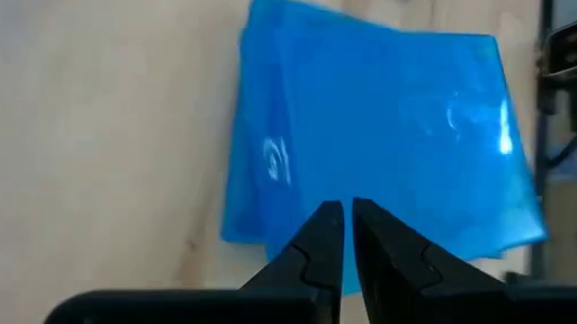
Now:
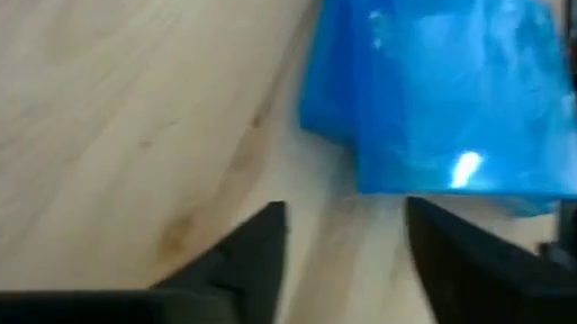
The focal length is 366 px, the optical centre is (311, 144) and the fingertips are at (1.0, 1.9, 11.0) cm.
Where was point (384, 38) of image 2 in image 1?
[282, 163]
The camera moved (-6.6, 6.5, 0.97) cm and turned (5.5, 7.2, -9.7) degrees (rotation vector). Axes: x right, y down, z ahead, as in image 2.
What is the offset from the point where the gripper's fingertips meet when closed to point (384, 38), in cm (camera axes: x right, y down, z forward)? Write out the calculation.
Match in image 1: (282, 163)
Lens distortion: small
With the camera's turn undone = (282, 163) rotated by (-5.5, -7.2, 9.7) degrees = (229, 190)
Parallax in x = 229 - 384 = -155 px
Pixels from centre = 229 - 311 = -82 px
Depth = (focal length × move right - pixels from centre × move ahead) / parallax = (366 × (-6.6) - (-82) × 0.97) / (-155) = (-2415.6 - (-79.54)) / (-155) = -2336.06 / (-155) = 15.1 cm
Right of the camera = (x - centre x) × depth / focal length = (384 - 311) × 15.1 / 366 = 3.0 cm
Down from the camera = (y - centre y) × depth / focal length = (38 - 144) × 15.1 / 366 = -4.4 cm
Offset = (right, down, depth) - fingertips = (3.0, -4.4, 15.1) - (1.0, 1.9, 11.0) = (2.0, -6.3, 4.1) cm
Between the fingers? no
